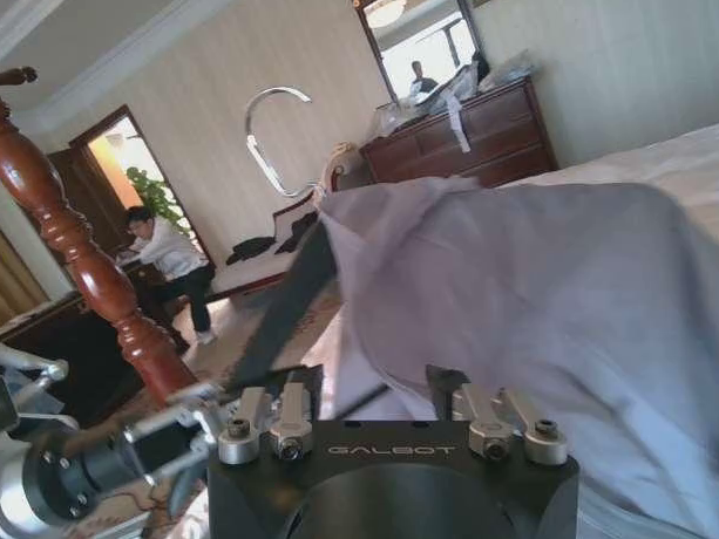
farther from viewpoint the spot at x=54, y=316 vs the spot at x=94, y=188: the spot at x=94, y=188
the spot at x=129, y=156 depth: 4.72 metres
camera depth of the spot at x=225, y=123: 4.05 metres
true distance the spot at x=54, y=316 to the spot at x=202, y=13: 2.62 metres
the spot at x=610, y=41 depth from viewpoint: 2.96 metres
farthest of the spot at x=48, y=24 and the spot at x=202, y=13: the spot at x=202, y=13
